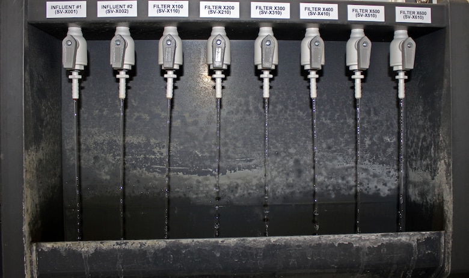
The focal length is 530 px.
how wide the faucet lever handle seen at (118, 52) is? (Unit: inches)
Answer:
0.8 inches
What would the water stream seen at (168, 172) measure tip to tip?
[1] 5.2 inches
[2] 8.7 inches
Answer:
[2]
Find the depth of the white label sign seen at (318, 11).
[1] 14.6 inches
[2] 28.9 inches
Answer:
[2]
